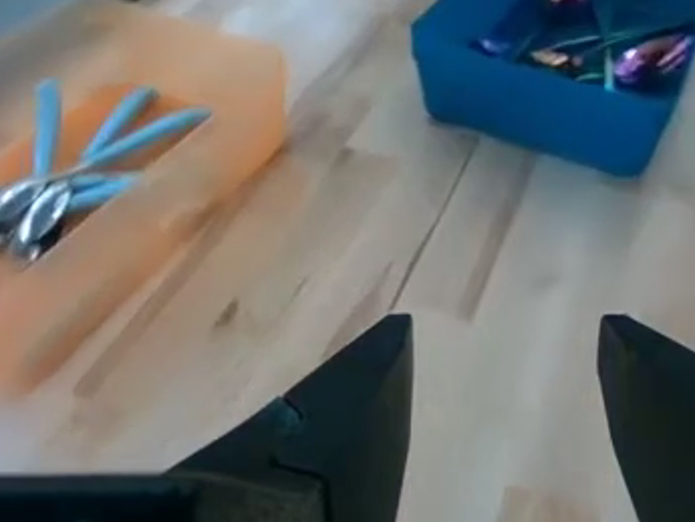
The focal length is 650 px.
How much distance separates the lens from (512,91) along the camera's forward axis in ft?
1.350

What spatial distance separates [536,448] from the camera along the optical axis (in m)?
0.304

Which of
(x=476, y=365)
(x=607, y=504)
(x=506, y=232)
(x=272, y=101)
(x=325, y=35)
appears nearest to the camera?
(x=607, y=504)

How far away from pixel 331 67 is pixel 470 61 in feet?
0.493

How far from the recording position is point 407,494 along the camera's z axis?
29.8 cm

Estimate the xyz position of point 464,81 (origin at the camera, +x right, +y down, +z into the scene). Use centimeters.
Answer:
(7.9, -12.1, 42.7)

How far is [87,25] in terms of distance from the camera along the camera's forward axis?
0.507 metres

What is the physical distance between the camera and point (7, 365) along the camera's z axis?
35.9cm

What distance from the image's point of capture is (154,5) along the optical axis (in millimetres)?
614

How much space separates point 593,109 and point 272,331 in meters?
0.236

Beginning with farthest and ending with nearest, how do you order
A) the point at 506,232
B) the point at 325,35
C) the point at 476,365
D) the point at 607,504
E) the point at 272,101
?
1. the point at 325,35
2. the point at 272,101
3. the point at 506,232
4. the point at 476,365
5. the point at 607,504

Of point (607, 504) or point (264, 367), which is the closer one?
point (607, 504)

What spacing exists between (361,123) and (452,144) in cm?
7.0

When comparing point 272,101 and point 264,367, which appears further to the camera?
point 272,101

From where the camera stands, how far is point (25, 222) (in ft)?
1.404

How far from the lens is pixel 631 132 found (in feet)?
1.268

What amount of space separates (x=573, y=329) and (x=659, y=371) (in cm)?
28.0

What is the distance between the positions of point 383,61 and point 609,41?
0.191m

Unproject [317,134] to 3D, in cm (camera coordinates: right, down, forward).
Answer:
(-2.0, -9.1, 47.4)

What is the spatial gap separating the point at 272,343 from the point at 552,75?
9.11 inches

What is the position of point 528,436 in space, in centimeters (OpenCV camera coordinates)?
(8.7, 8.4, 30.8)

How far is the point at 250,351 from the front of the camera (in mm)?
358

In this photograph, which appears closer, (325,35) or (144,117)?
(144,117)
